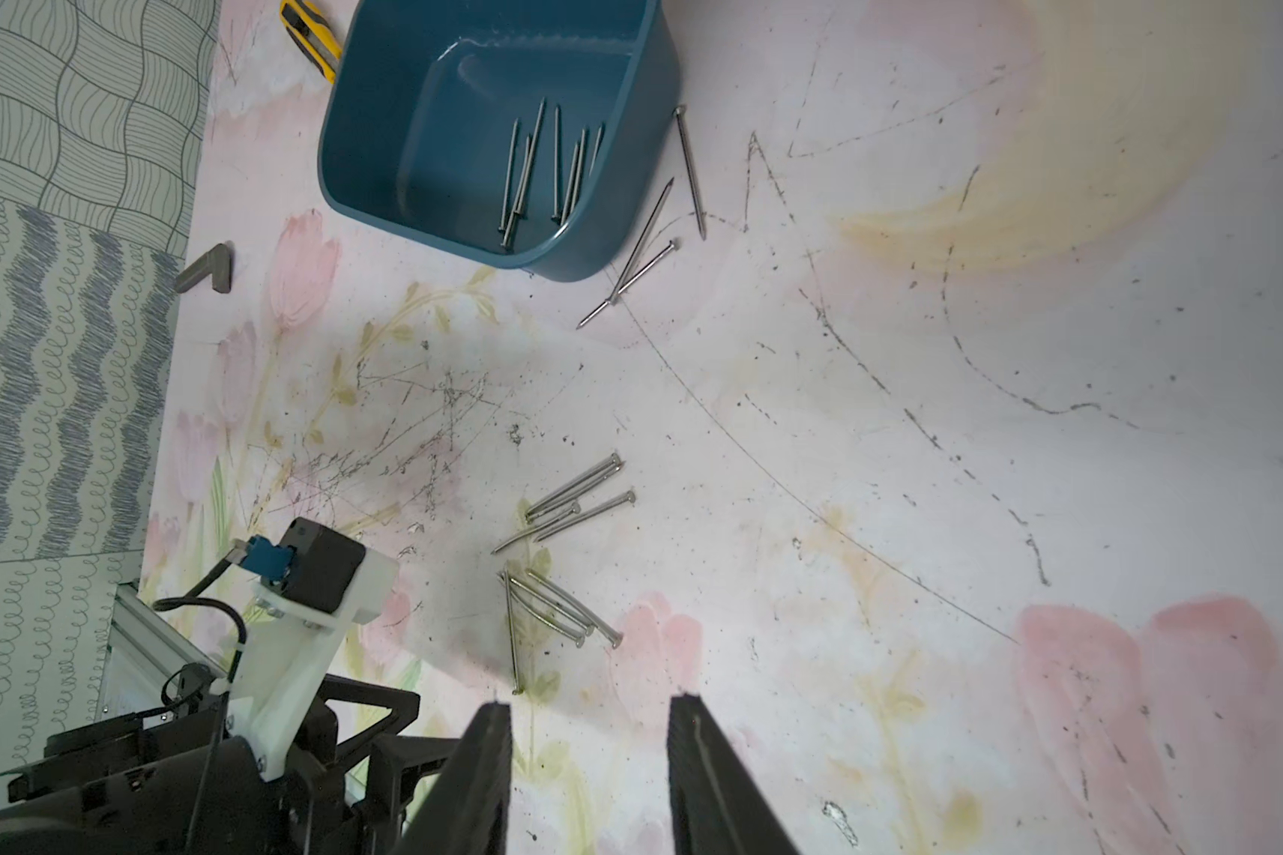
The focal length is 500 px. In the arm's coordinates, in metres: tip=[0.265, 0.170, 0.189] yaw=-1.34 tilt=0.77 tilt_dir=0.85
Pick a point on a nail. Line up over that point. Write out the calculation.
Nail: at (683, 104)
Where the gripper would land: (762, 597)
Offset right in the picture ≈ -0.032 m
Offset up in the picture ≈ 0.254 m
Picture right, in the arm's axes = (cos(yaw), sin(yaw)) = (cos(-1.34), sin(-1.34)) = (0.229, -0.973)
Picture up, in the arm's axes = (-sin(yaw), cos(yaw)) = (0.973, 0.229)
Move = offset right × picture right + offset up × picture up = -0.032 × (0.229, -0.973) + 0.254 × (0.973, 0.229) = (0.240, 0.089) m
Goal = tip + move = (0.265, 0.170) + (0.240, 0.089) = (0.505, 0.259) m
Distance to move = √(0.240² + 0.089²) = 0.256 m
Already lined up (within 0.02 m)? 0.256 ≥ 0.02, so no
